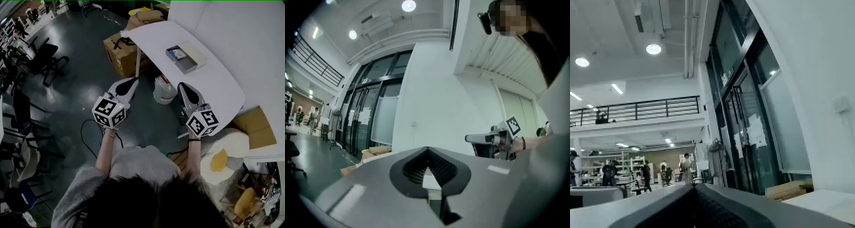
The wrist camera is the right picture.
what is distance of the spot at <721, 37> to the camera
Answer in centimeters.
392.0 cm

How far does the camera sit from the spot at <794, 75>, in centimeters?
110.2 cm

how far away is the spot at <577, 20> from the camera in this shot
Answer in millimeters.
3145 mm

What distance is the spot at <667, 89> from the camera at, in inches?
221.5 in

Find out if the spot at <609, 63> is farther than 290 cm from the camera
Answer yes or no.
yes

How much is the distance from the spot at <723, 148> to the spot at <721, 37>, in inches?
119.8 in

